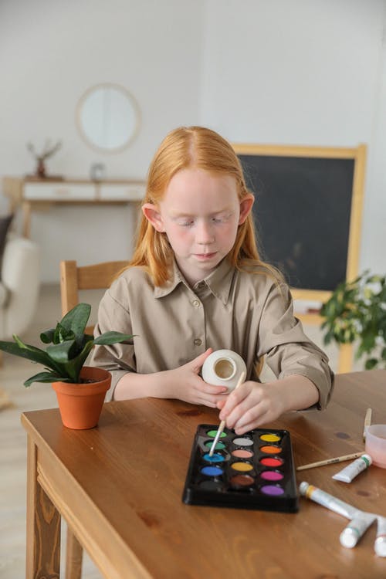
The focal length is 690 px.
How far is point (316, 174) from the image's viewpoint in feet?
14.2

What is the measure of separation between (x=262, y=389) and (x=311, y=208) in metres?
3.44

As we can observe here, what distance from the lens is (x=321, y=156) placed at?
14.1ft

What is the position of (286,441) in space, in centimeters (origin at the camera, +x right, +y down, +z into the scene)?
(14, 23, 102)

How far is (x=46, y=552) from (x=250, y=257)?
72 cm

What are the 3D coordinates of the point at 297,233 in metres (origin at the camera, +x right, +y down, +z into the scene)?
(0.67, -0.36, 4.41)

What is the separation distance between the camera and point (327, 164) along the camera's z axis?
14.1 ft

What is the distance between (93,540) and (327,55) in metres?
4.50

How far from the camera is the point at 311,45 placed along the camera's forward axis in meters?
4.86

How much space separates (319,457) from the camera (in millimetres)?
1025

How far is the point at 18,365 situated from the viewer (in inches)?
145

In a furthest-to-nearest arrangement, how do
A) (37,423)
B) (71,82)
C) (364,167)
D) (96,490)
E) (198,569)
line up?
(71,82) > (364,167) > (37,423) > (96,490) > (198,569)

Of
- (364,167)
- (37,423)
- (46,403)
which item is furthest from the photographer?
(364,167)

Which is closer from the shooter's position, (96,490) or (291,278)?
(96,490)

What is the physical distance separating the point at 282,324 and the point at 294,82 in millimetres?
3930

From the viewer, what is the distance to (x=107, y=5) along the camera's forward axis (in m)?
5.54

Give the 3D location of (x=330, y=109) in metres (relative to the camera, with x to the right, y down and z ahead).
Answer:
(0.96, -1.26, 4.79)

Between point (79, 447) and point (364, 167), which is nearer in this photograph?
point (79, 447)

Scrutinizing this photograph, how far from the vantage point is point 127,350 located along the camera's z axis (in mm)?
1381

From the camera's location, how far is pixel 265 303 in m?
1.41

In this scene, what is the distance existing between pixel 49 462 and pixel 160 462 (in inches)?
7.4

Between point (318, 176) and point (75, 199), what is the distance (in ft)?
6.47
